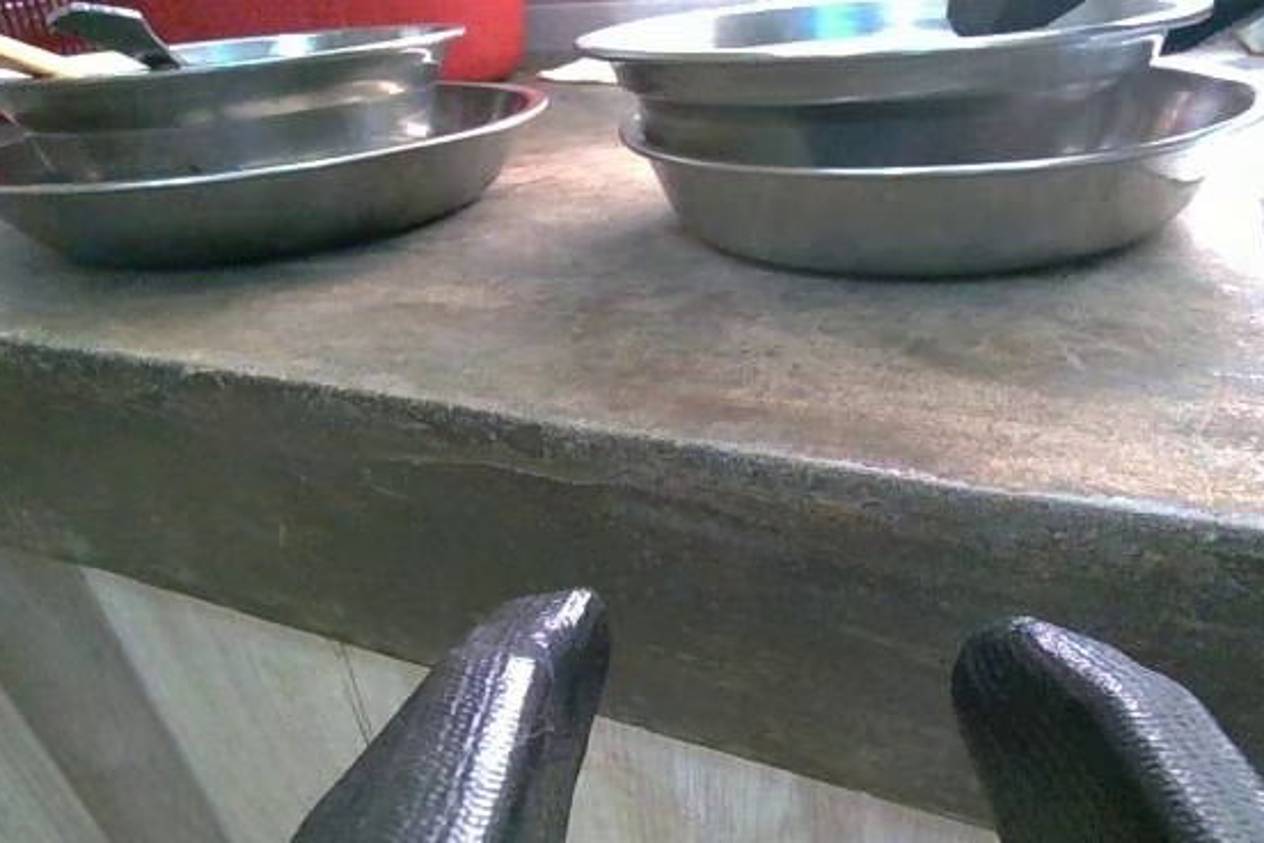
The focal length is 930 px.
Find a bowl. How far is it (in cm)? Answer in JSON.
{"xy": [1047, 177], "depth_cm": 19.1}
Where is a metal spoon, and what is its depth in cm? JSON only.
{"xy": [106, 26], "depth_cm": 21.8}
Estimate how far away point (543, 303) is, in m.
0.225
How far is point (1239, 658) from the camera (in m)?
0.135
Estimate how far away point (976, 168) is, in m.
0.188
